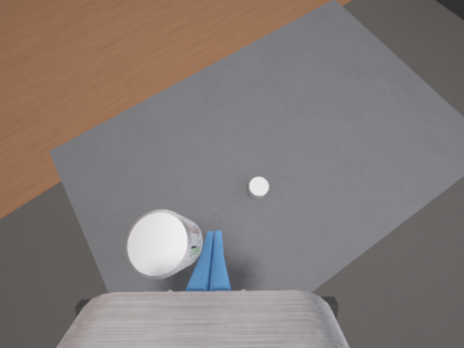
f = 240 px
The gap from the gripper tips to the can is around 11.1 cm.
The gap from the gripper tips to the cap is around 19.6 cm.
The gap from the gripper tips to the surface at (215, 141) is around 26.0 cm.
